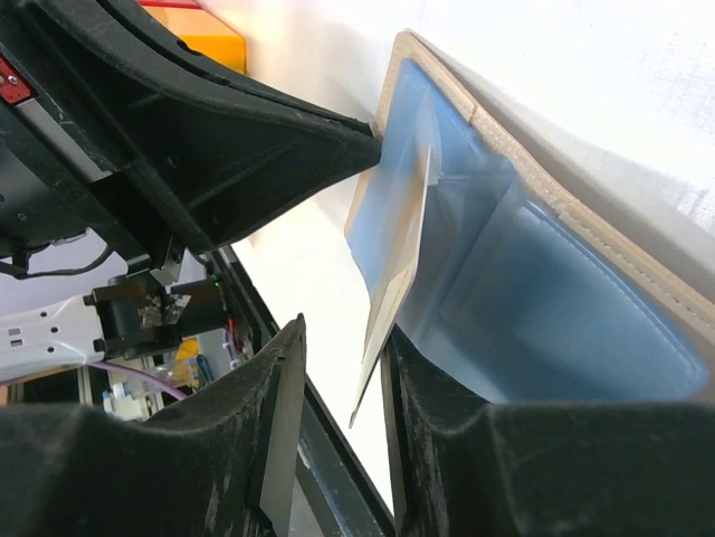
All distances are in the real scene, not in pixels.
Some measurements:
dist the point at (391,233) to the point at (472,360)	6.2 cm
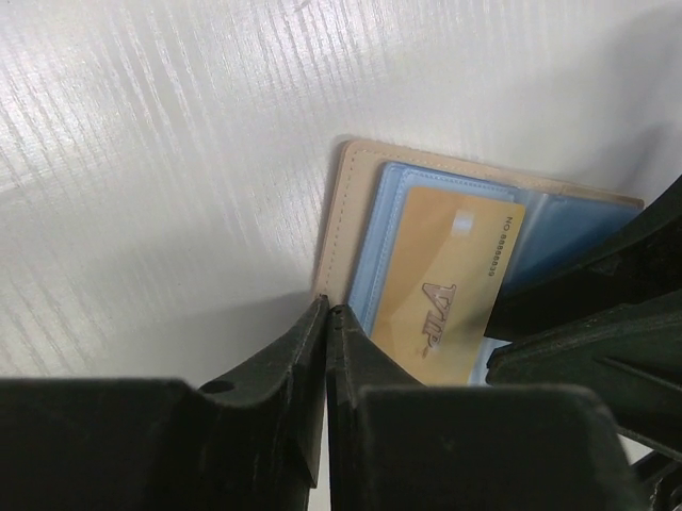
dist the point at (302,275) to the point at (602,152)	14.5 cm
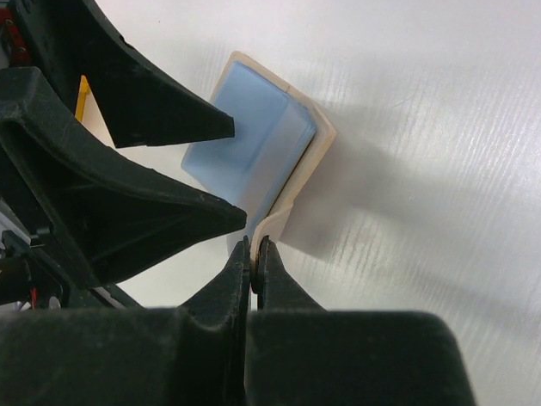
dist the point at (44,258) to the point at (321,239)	42.2 cm
